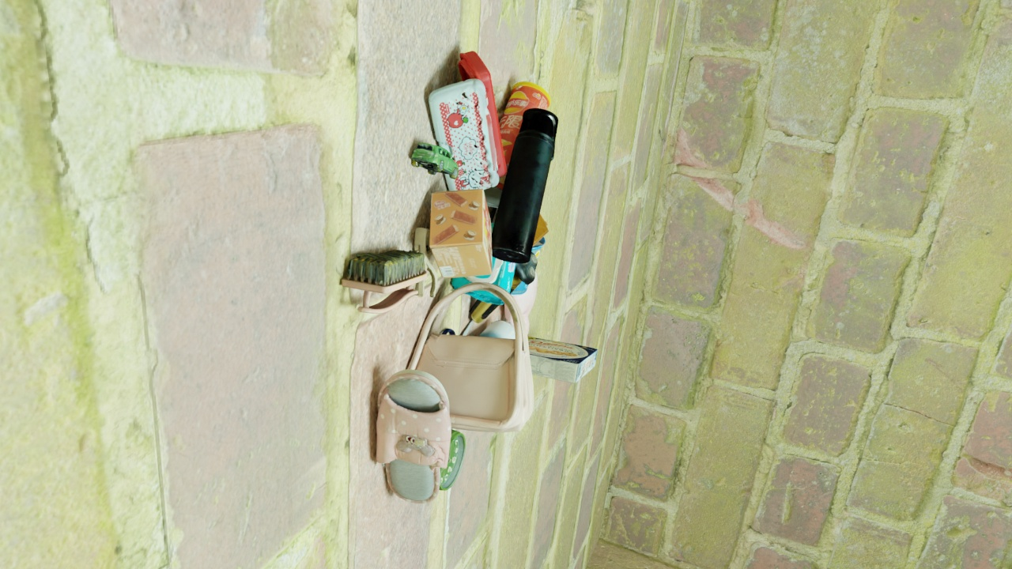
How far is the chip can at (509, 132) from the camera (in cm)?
122.6
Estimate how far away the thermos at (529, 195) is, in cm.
115.5
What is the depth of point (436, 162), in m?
0.989
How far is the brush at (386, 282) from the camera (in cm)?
93.9
